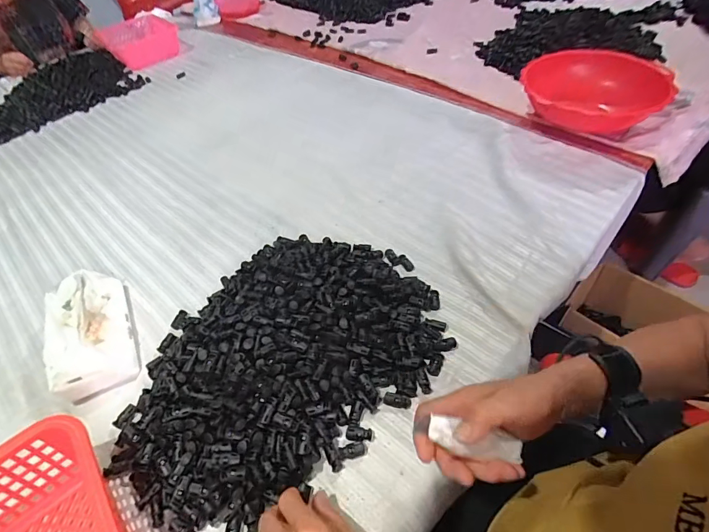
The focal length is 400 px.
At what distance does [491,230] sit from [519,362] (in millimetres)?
212

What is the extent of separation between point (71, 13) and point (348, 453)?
5.599 feet

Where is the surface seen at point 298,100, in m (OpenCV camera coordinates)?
(-0.127, -0.375, 0.892)

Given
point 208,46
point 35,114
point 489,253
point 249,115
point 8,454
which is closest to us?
point 8,454

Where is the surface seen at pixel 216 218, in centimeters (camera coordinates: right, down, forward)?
(-23.2, -8.1, 66.8)

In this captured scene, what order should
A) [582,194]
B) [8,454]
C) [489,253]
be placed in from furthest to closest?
[582,194] > [489,253] > [8,454]

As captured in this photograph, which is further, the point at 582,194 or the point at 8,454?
the point at 582,194

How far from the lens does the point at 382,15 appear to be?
125.6 centimetres

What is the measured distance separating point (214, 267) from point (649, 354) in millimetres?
547

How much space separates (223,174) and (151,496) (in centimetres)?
53.0

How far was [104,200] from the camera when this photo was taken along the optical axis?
740 millimetres

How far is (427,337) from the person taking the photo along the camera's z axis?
19.21 inches

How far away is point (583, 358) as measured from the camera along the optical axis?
1.227 ft

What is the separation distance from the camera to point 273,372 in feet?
1.425

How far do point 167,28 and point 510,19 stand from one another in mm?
1024

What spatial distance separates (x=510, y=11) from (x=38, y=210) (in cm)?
135.2

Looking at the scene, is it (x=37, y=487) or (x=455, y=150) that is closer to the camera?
(x=37, y=487)

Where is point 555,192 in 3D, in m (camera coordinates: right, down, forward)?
(0.326, -0.121, 0.648)

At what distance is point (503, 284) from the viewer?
53.8 cm

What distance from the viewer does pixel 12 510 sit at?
393 mm

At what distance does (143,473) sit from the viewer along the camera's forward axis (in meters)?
0.413

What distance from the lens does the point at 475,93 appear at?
877 millimetres

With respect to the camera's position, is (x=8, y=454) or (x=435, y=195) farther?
(x=435, y=195)
